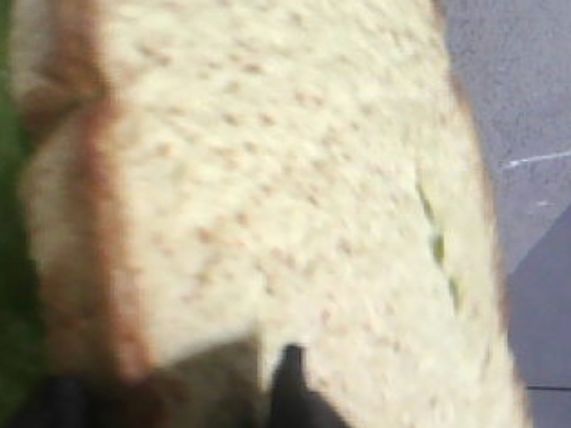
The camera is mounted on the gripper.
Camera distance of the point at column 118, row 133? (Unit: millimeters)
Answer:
around 117 mm
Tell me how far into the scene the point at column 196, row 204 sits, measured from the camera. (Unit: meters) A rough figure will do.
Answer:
around 0.13 m
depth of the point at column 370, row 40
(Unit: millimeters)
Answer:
around 170 mm
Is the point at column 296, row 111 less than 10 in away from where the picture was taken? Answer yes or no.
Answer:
yes
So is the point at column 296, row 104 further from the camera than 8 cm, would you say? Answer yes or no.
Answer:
yes
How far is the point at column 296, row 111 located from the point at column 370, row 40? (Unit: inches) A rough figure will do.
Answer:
around 1 in
